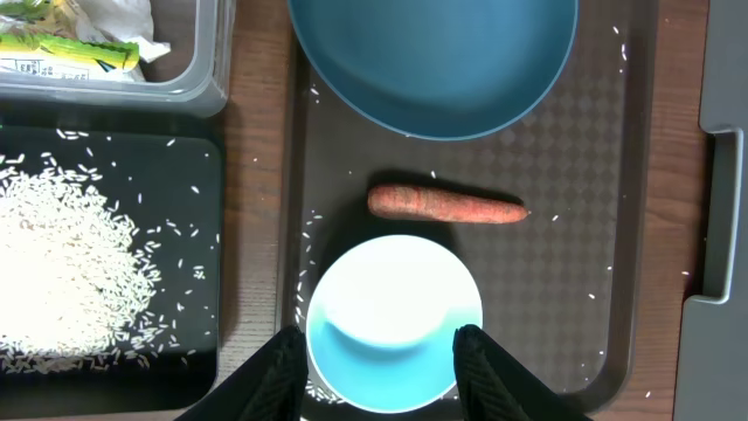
Find the true width of the carrot stick at 399,200.
=> 2 cm
Which object, the brown tray at 552,263 or the carrot stick at 399,200, has more distance to the camera?
=> The brown tray
